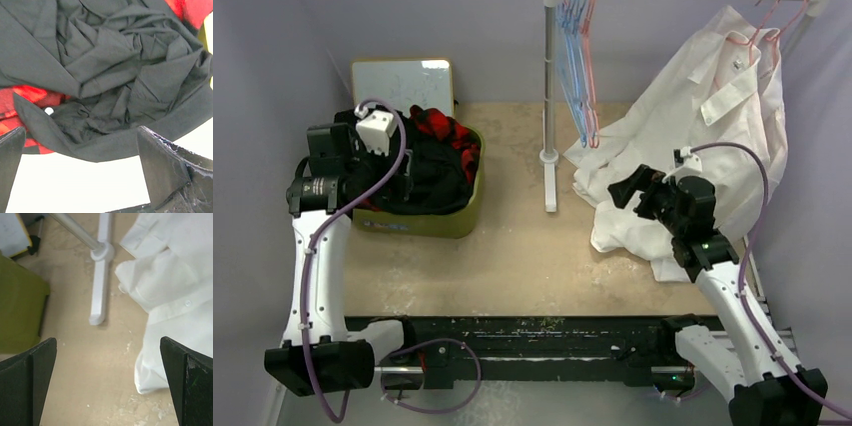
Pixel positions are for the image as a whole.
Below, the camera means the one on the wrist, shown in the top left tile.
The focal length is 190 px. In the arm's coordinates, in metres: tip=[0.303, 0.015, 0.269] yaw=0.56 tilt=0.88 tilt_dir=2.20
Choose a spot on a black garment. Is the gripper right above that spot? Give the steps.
Black garment: at (93, 64)
Going straight down, the gripper lands at: (88, 122)
Offset right in the picture ≈ 0.006 m
Offset up in the picture ≈ 0.067 m
Picture right, in the arm's axes = (cos(yaw), sin(yaw)) = (cos(0.56), sin(0.56)) = (0.847, 0.531)
Picture up, in the arm's axes = (-sin(yaw), cos(yaw)) = (-0.531, 0.847)
Move = offset right × picture right + offset up × picture up = 0.006 × (0.847, 0.531) + 0.067 × (-0.531, 0.847) = (-0.030, 0.060) m
New position = tip + move = (0.303, 0.015) + (-0.030, 0.060) = (0.273, 0.075) m
Length of the move = √((-0.030)² + 0.060²) = 0.067 m
Lined up (within 0.02 m)? 0.067 ≥ 0.02, so no
